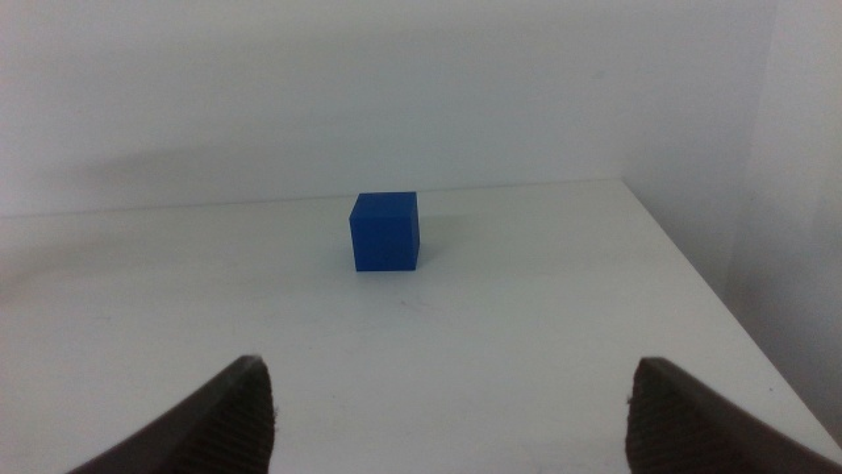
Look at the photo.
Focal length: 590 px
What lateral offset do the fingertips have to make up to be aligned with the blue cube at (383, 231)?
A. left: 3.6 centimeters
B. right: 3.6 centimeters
A

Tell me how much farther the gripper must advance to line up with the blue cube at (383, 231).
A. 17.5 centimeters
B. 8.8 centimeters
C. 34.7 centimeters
C

